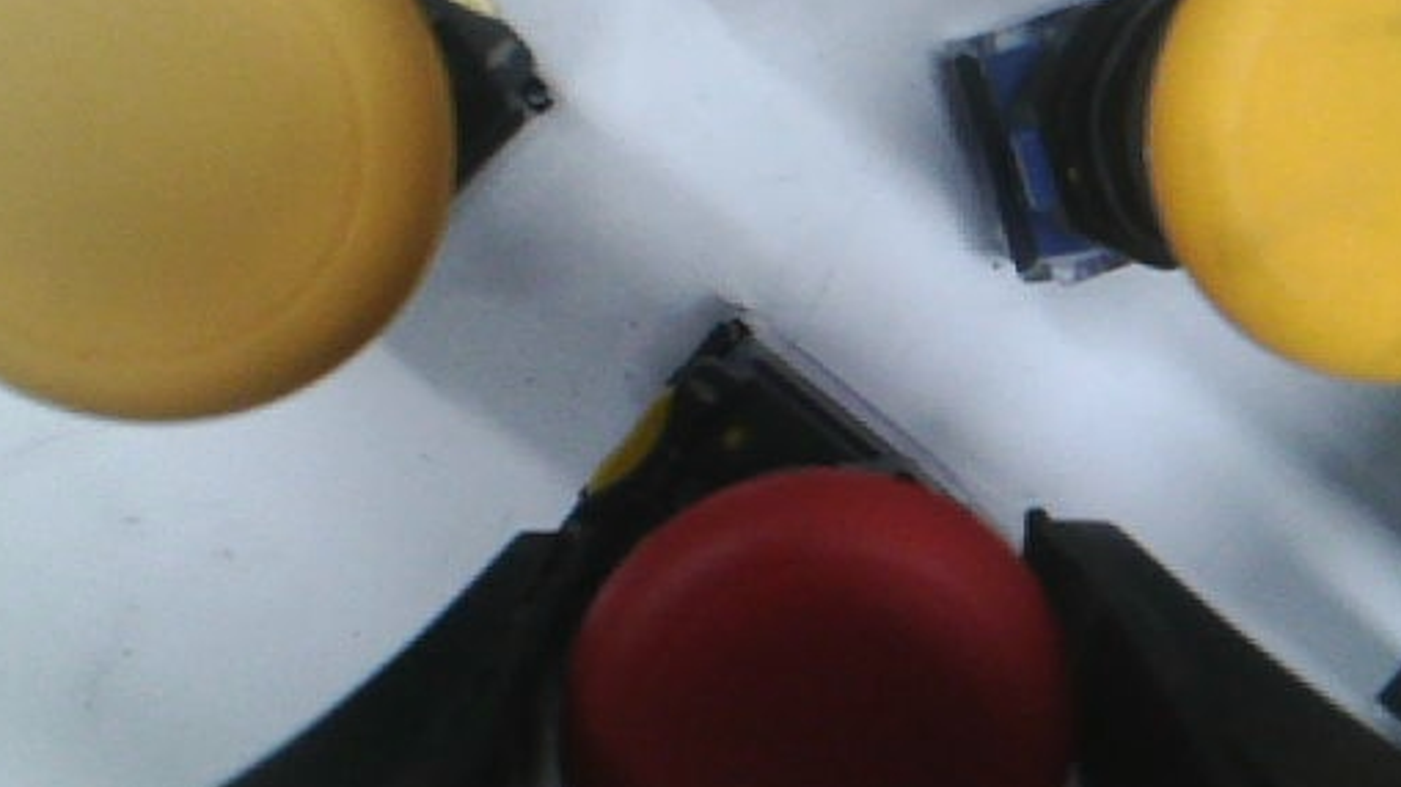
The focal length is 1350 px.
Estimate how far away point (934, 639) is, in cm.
9.8
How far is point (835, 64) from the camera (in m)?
0.166
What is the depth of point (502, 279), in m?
0.165
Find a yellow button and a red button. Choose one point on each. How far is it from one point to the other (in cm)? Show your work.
Yellow button: at (185, 103), depth ≈ 8.6 cm
Red button: at (816, 722), depth ≈ 9.7 cm
Gap across the image ≈ 5.9 cm
Depth gap = 9.7 − 8.6 = 1.1 cm
Straight-line distance = √(gap across the image² + depth gap²) = √(5.9² + 1.1²) = 6.0 cm
